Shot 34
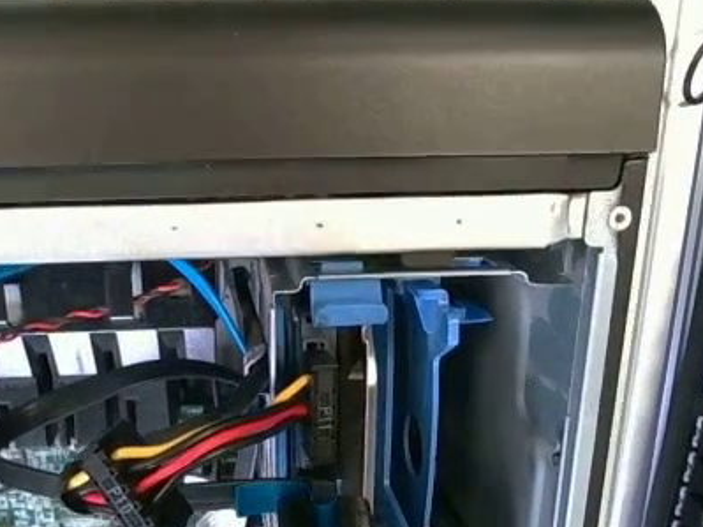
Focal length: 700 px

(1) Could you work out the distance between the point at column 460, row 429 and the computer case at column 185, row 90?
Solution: It comes to 15.4 cm.
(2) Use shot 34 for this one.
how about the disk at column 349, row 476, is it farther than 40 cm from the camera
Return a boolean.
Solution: false
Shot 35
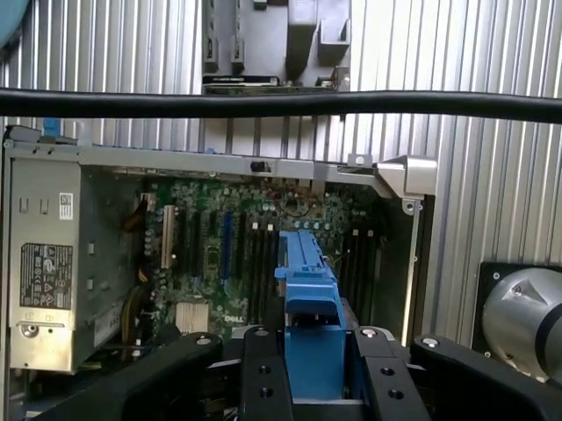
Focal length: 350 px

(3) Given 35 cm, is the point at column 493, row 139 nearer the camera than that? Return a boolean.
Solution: false
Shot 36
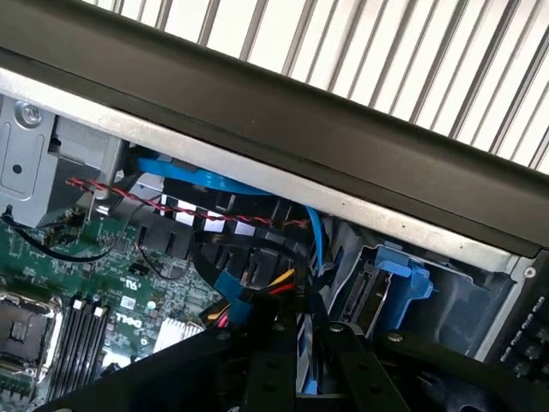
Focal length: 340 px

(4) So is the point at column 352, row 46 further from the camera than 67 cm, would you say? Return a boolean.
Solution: false
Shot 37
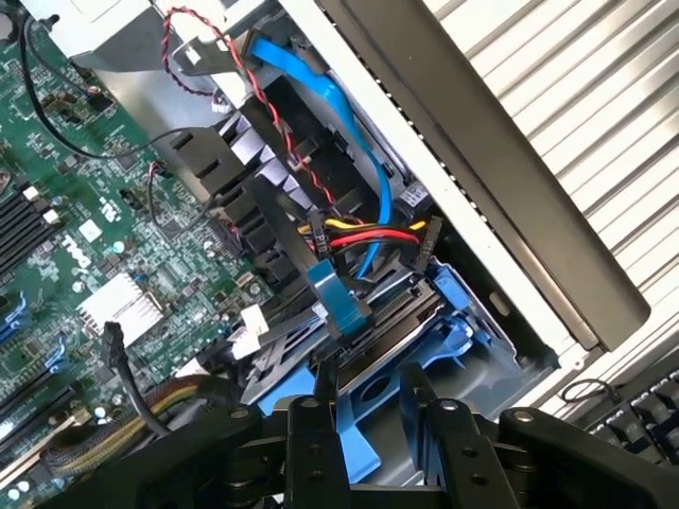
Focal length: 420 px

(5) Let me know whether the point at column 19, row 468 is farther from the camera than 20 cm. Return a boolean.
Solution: true
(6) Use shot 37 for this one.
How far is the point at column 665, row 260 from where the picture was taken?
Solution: 34.7 cm from the camera.
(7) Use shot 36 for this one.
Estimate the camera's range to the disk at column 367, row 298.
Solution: 17.6 cm.
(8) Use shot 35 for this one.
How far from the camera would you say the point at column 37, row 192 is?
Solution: Around 33.0 cm.
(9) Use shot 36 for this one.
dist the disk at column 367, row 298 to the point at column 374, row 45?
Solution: Somewhere around 22.9 cm.
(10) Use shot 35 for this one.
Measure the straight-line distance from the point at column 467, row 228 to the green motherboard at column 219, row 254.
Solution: Somewhere around 36.0 cm.
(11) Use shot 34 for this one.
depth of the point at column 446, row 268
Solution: About 16.1 cm.
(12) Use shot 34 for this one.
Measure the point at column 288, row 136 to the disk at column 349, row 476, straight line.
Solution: It's about 8.7 cm.
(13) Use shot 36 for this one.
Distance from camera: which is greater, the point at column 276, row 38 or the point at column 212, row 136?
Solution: Probably the point at column 276, row 38.
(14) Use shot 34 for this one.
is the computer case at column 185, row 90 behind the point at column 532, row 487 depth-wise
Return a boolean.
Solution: false
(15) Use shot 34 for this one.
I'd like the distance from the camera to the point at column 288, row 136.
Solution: About 13.3 cm from the camera.
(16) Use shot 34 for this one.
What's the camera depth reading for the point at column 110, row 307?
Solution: It's 19.4 cm away.
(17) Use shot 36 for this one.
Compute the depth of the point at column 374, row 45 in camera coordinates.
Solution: Its depth is about 29.6 cm.
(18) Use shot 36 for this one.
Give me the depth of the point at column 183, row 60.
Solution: I'd say 14.1 cm.
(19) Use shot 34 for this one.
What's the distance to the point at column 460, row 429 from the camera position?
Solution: About 23.5 cm.
